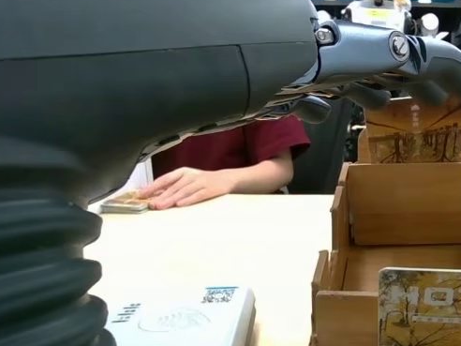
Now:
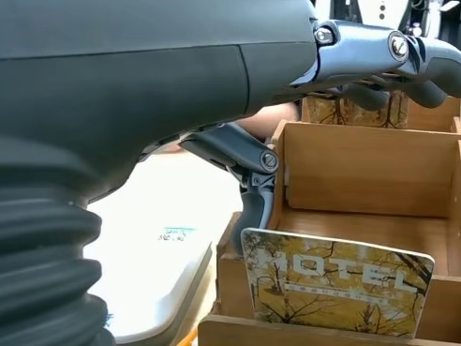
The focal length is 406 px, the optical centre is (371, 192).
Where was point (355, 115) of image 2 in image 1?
[413, 154]
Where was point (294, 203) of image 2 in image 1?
[360, 239]
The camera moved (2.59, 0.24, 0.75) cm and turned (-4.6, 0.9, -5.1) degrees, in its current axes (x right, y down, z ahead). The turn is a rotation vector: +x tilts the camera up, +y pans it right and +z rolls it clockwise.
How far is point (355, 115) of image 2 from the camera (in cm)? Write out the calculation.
Match in image 1: (413, 154)
Lens distortion: small
Corrected for the turn = (413, 154) rotated by (4.6, -0.9, 5.1) degrees = (412, 125)
Shift in x = 412 - 355 = 57 px
Pixels from centre = 412 - 371 = 41 px
Depth = (focal length * move right - pixels from centre * move ahead) / shift = (406 * 2.59 - 41 * 0.75) / 57 = (1051.54 - 30.75) / 57 = 1020.79 / 57 = 17.9 cm
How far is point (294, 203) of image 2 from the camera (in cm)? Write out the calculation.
Match in image 1: (360, 239)
Lens distortion: small
Corrected for the turn = (360, 239) rotated by (4.6, -0.9, 5.1) degrees = (351, 205)
Shift in x = 351 - 294 = 57 px
Pixels from centre = 351 - 371 = -20 px
Depth = (focal length * move right - pixels from centre * move ahead) / shift = (406 * 2.59 - (-20) * 0.75) / 57 = (1051.54 - (-15)) / 57 = 1066.54 / 57 = 18.7 cm
